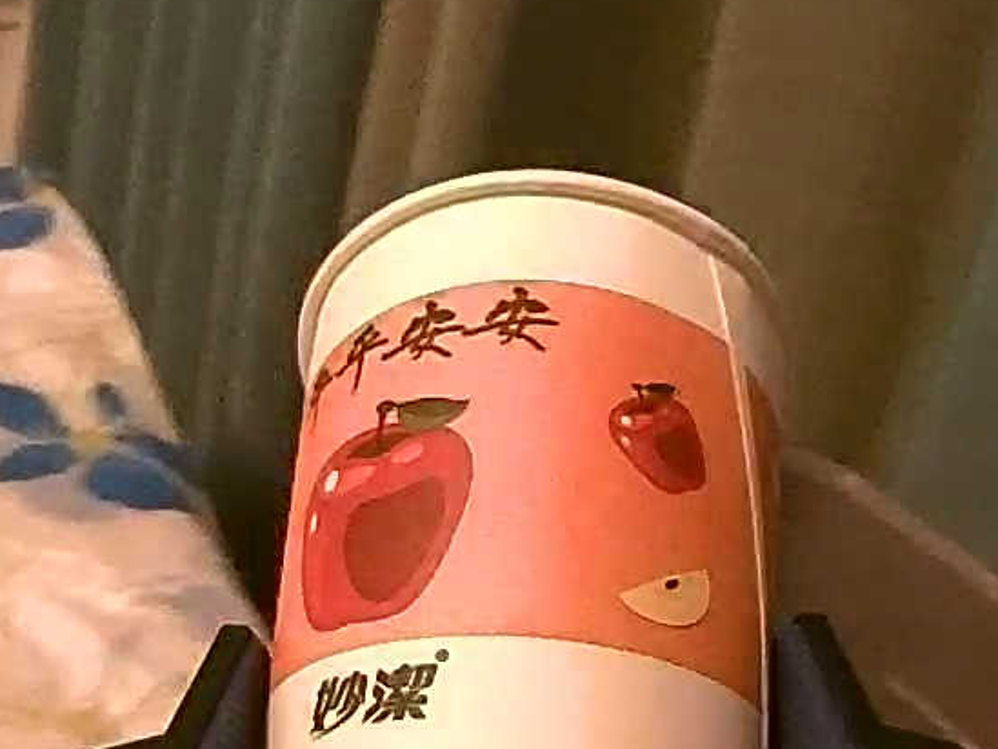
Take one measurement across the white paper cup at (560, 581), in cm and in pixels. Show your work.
Real span ≈ 5.1 cm
Edges: (285, 559), (766, 598)
Span in the image = √((766 − 285)² + (598 − 559)²) = 483 px
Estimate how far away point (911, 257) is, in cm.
40.5
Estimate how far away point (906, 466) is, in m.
0.417
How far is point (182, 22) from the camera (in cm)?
78.2
